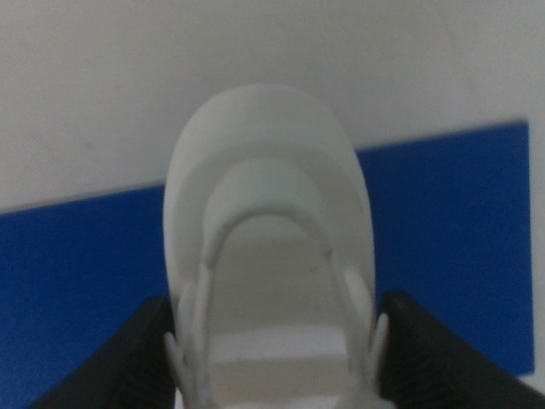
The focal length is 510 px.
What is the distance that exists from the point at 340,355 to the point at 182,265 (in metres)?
0.053

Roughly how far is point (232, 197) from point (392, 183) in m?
0.055

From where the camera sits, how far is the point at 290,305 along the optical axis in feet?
0.452

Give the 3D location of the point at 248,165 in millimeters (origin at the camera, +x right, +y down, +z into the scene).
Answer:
(-7, -12, 152)

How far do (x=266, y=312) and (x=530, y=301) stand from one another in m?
0.100

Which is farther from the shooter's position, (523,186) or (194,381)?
(523,186)

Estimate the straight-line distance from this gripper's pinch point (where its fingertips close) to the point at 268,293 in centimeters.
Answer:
2.1

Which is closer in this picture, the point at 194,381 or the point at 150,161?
the point at 194,381

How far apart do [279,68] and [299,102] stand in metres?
0.012

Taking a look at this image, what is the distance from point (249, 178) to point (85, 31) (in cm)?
6.6

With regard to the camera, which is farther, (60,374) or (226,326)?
(60,374)

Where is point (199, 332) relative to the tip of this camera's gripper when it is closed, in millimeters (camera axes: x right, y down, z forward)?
(-21, 5, 17)

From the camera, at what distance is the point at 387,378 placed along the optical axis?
0.112m

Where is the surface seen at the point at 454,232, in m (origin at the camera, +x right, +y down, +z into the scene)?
(0.061, 0.009, 0.173)

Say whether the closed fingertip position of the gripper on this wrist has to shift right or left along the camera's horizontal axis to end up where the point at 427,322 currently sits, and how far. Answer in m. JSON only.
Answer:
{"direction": "right", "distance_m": 0.028}

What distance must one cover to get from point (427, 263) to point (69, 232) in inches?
4.66

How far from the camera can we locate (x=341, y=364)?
132 mm

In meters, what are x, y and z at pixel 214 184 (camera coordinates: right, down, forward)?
(-0.017, -0.006, 0.153)

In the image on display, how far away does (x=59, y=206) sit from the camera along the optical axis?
16.3cm

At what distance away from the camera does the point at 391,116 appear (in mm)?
165

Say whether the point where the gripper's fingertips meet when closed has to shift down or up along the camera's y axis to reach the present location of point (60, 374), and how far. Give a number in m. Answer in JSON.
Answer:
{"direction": "down", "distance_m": 0.028}

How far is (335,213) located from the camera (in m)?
0.166

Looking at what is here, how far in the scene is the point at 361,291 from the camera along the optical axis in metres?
0.169

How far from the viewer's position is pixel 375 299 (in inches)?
6.83

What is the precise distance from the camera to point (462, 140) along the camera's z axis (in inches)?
6.56
